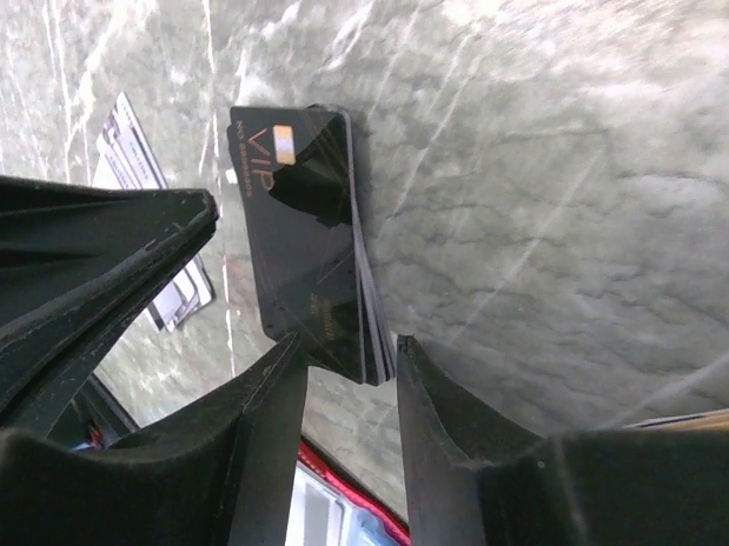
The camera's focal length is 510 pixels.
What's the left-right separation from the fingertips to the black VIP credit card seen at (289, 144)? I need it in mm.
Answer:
Left: 18 millimetres.
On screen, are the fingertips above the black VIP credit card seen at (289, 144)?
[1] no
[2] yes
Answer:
[1]
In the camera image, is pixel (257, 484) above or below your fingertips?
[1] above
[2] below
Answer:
[2]
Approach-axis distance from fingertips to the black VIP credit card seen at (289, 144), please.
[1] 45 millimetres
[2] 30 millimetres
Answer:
[1]
